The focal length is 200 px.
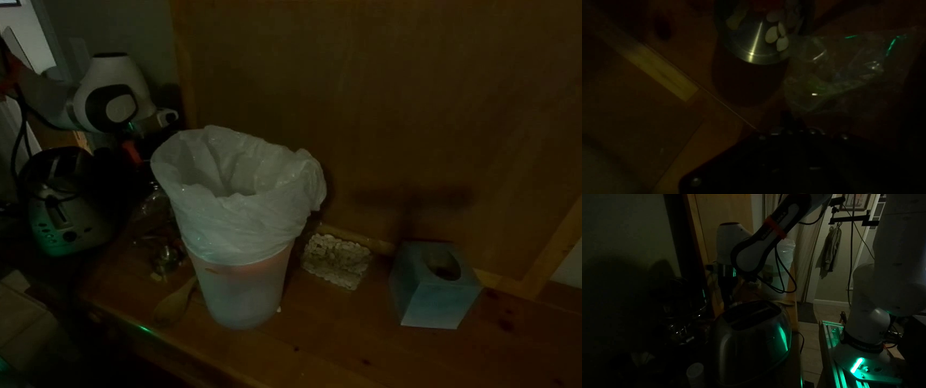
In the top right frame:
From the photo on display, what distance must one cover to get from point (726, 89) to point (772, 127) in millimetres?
78

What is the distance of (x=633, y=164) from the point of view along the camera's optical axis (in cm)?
14.4

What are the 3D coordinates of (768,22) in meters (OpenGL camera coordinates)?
(0.014, 0.076, -0.200)

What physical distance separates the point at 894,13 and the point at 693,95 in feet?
0.734

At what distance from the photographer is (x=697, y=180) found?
8.6 cm

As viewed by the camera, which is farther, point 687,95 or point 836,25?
point 687,95

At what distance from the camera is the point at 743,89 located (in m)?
0.244

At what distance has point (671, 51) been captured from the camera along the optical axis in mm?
238

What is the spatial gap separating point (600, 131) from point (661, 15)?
14.1 cm

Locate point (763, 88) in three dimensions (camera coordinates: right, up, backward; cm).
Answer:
(1.1, 1.1, -24.0)

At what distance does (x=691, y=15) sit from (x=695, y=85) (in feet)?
0.264

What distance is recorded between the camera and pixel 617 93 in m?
0.172

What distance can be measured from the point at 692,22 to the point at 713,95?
0.090m

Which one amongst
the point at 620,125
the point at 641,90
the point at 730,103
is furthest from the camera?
the point at 730,103

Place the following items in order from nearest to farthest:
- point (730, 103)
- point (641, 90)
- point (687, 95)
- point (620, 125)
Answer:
point (620, 125)
point (641, 90)
point (687, 95)
point (730, 103)

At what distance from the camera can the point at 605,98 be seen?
6.41 inches

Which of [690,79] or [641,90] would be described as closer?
[641,90]

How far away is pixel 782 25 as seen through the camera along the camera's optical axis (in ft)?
0.642

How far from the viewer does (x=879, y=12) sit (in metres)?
0.188

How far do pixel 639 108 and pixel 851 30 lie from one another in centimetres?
21.6

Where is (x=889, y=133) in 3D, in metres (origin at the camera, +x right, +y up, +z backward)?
(0.162, -0.043, -0.237)

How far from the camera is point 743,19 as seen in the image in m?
0.200

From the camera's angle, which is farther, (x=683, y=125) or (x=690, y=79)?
(x=690, y=79)
